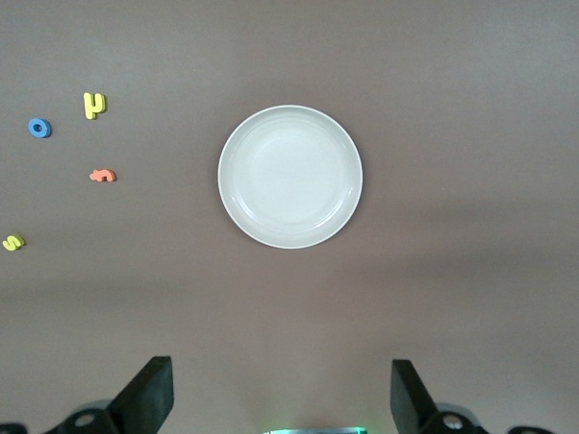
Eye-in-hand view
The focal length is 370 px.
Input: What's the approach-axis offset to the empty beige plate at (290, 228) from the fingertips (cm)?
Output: approximately 38.9 centimeters
